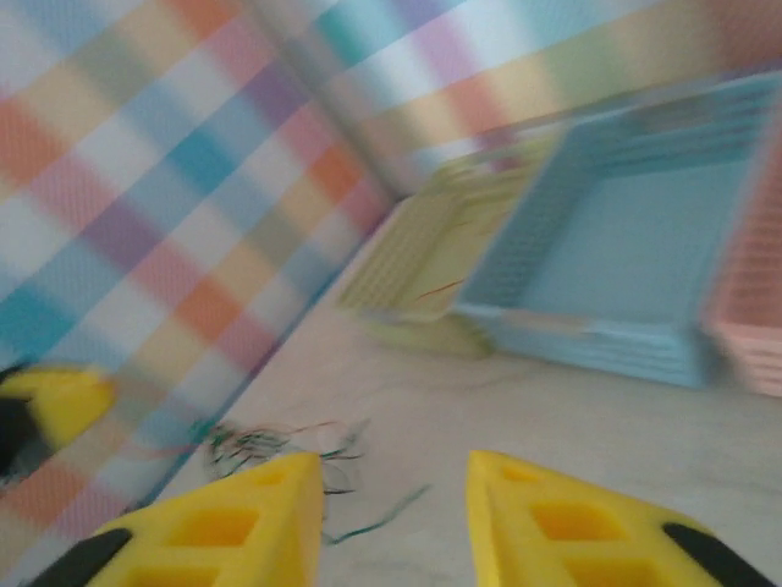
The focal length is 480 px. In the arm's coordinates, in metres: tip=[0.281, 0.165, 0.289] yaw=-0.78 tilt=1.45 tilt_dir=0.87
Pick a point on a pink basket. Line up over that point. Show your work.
Pink basket: at (745, 312)
Where the gripper would land: below the image
Offset right in the image ≈ 0.139 m
Offset up in the image ≈ 0.205 m
Image right, in the arm's axes = (cos(yaw), sin(yaw)) = (cos(-0.78), sin(-0.78)) = (0.711, -0.703)
Image up, in the arm's axes = (-sin(yaw), cos(yaw)) = (0.703, 0.711)
Move = offset right * image right + offset up * image up = 0.139 * (0.711, -0.703) + 0.205 * (0.703, 0.711) = (0.243, 0.048) m
Target = tip + move = (0.281, 0.165) + (0.243, 0.048) = (0.524, 0.213) m
Distance to move = sqrt(0.243^2 + 0.048^2) = 0.248 m
Lined up before moving (within 0.02 m)? 0.248 >= 0.02, so no
